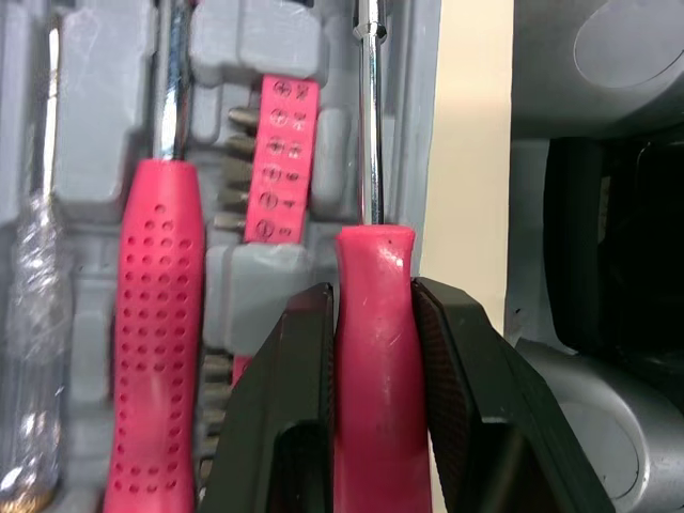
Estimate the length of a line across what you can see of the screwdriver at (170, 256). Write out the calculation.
Actual size ≈ 2.1 cm
Opposite edges: (120, 255), (203, 258)
Size in the image = √((203 - 120)² + (258 - 255)²) = 83 px
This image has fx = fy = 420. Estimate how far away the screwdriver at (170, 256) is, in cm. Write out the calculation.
Depth = focal length × actual size / size in the image = 420 × 2.1 / 83 = 10.6 cm
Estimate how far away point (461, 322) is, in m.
0.074
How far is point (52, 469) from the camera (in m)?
0.117
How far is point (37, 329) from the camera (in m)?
0.113
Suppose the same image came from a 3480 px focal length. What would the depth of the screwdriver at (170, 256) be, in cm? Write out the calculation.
Depth = focal length × actual size / size in the image = 3480 × 2.1 / 83 = 88.0 cm
